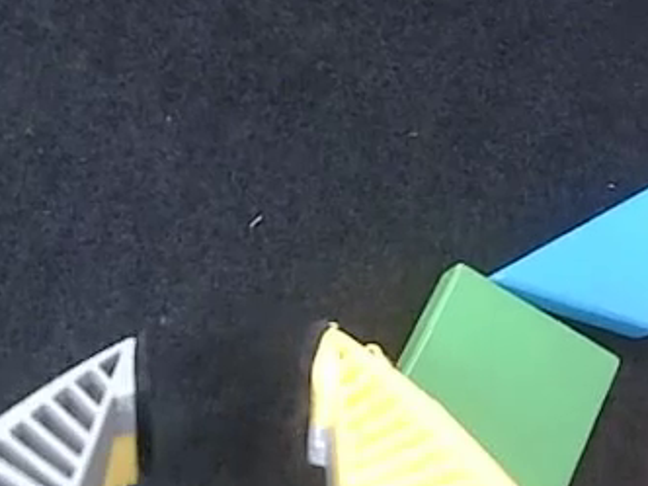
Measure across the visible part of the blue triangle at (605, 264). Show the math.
Actual size ≈ 2.3 cm
Endpoints: (583, 225), (644, 334)
Size in pixels = √((644 − 583)² + (334 − 225)²) = 125 px
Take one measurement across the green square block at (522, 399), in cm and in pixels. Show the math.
Actual size ≈ 3.5 cm
Endpoints: (412, 333), (586, 438)
Size in pixels = √((586 − 412)² + (438 − 333)²) = 203 px
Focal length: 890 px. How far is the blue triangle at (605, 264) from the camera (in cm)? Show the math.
Distance from the camera = focal length × actual size ÷ size in pixels = 890 × 2.3 ÷ 125 = 16.4 cm
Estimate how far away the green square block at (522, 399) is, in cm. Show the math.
Distance from the camera = focal length × actual size ÷ size in pixels = 890 × 3.5 ÷ 203 = 15.3 cm
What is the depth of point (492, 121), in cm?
18.7
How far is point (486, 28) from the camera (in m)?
0.194
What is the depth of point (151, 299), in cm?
16.7
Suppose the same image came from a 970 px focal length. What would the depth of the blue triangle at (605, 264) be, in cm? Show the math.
Distance from the camera = focal length × actual size ÷ size in pixels = 970 × 2.3 ÷ 125 = 17.8 cm
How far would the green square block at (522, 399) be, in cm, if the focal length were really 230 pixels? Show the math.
Distance from the camera = focal length × actual size ÷ size in pixels = 230 × 3.5 ÷ 203 = 4.0 cm
